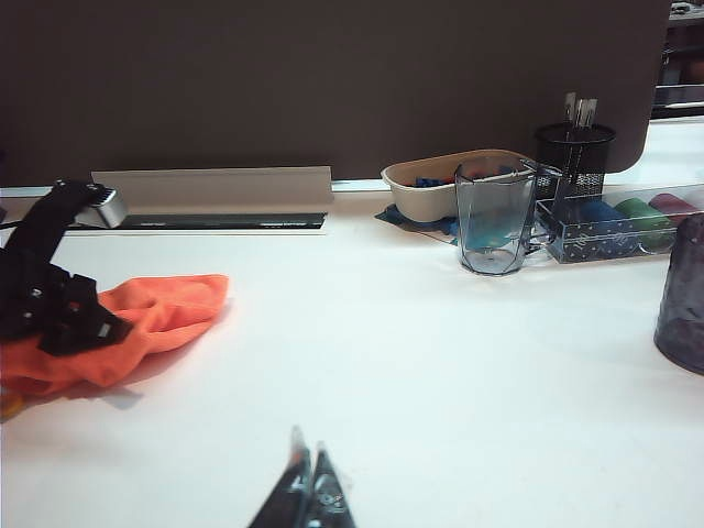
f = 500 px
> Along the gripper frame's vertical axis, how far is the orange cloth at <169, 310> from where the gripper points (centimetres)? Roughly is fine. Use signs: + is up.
-18
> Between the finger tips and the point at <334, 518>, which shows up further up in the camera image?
the finger tips
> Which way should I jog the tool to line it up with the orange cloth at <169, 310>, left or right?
left
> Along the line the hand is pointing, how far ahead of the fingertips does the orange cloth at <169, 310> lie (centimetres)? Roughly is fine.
28
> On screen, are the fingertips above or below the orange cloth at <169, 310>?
below
